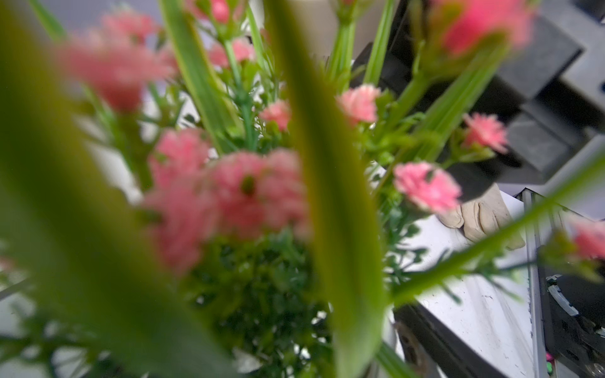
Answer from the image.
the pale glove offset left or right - 32.6cm right
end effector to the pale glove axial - 24.6cm
